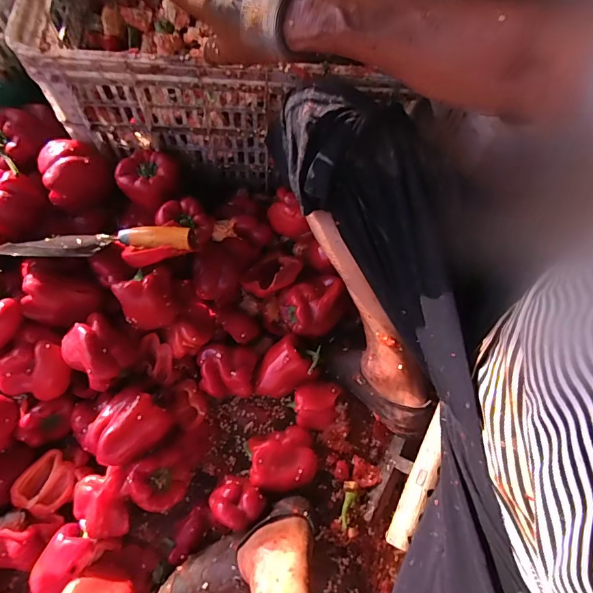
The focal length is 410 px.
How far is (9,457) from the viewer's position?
22.27 inches

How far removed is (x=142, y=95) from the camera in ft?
1.73

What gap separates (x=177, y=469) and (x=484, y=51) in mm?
583

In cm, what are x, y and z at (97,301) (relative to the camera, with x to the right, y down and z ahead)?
(-28.2, 0.8, 58.2)

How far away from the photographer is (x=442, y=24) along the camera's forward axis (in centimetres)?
31.4

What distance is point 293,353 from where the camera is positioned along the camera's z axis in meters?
0.59

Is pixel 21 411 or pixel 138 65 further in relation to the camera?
pixel 21 411

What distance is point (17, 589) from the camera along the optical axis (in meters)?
0.56

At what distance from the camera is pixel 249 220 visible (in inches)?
25.31

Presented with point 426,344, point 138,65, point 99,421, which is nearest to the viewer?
point 426,344

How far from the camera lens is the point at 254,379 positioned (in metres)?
0.59

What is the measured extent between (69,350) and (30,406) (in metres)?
0.11

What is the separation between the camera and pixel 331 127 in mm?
435

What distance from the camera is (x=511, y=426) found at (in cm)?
31.4

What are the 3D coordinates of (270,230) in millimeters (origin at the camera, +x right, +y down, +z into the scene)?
(-42, -107, 670)

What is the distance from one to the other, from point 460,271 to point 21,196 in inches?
23.05

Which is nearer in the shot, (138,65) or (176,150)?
(138,65)

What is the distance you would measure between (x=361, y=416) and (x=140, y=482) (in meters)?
0.33

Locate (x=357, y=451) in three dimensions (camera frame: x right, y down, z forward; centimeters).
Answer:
(9.5, 24.0, 63.8)

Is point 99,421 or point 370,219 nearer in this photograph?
point 370,219

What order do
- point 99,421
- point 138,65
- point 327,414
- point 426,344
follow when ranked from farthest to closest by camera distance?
point 327,414 → point 99,421 → point 138,65 → point 426,344

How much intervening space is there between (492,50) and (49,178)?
551mm

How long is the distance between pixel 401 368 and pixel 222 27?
0.41 metres
